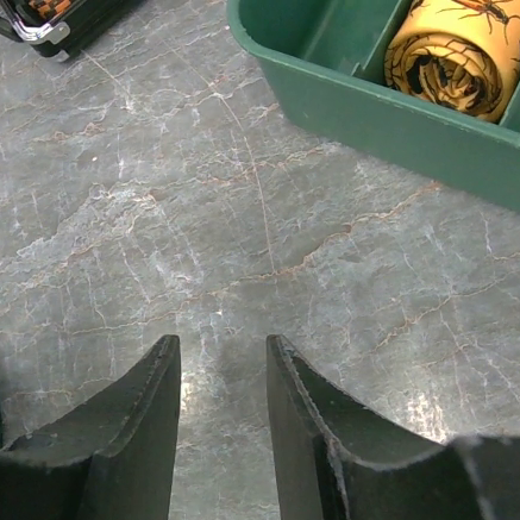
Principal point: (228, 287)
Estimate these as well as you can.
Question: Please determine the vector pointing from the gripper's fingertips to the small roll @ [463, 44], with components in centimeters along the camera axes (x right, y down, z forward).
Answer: (9.4, -11.2, 5.0)

